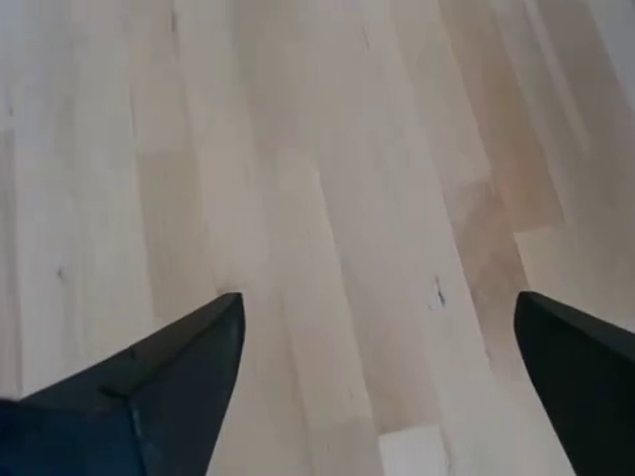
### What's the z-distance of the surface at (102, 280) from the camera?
about 32.8 cm

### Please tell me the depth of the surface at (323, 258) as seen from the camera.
about 33.1 cm

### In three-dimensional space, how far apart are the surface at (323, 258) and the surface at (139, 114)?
about 19.4 cm

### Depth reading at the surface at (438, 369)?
about 31.1 cm

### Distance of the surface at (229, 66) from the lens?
about 37.2 cm

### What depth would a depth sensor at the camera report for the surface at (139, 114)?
about 36.1 cm

